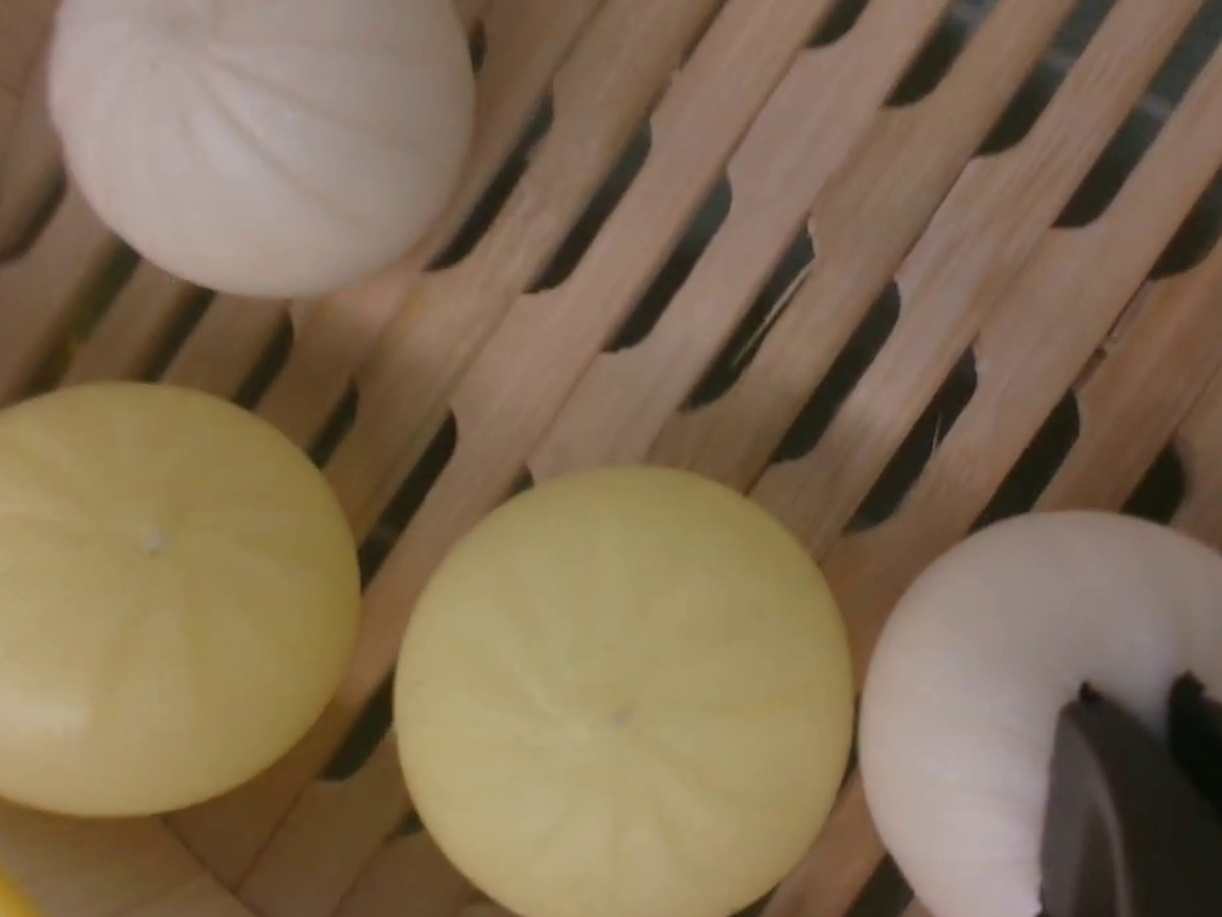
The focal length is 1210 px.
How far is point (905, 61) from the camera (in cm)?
17.1
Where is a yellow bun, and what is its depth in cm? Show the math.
Position in the image: (622, 675)
Edge pixels: (396, 704), (852, 704)
Size in the image = 852 - 396 = 456 px
Real size ~ 5.4 cm
Distance from the camera = focal length * real size / size in the image = 1210 * 5.4 / 456 = 14.3 cm
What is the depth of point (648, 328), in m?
0.174
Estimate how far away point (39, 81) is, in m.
0.176
